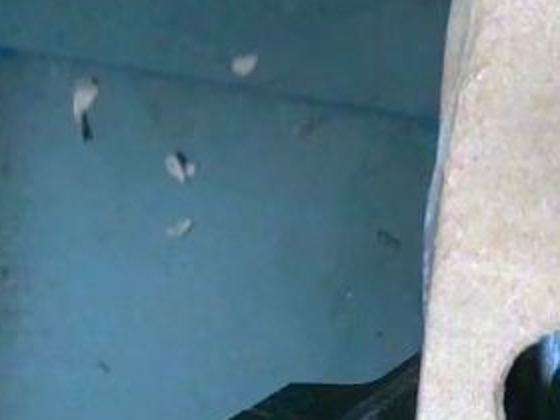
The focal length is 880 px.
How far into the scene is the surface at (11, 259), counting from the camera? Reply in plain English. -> From where the picture was taken, the surface at (11, 259) is about 320 millimetres away.
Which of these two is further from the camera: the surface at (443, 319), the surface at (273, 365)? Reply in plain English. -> Looking at the surface at (443, 319) and the surface at (273, 365), the one further back is the surface at (273, 365).
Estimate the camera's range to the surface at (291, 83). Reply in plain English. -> The surface at (291, 83) appears at a camera distance of 299 millimetres.
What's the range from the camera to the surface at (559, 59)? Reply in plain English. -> The picture puts the surface at (559, 59) at a depth of 119 millimetres.
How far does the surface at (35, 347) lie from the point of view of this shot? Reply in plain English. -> The surface at (35, 347) is at a depth of 318 millimetres.
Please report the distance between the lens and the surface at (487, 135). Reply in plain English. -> Measured from the camera, the surface at (487, 135) is 120 millimetres away.
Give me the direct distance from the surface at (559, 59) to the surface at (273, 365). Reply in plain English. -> The real-world distance between the surface at (559, 59) and the surface at (273, 365) is approximately 206 millimetres.
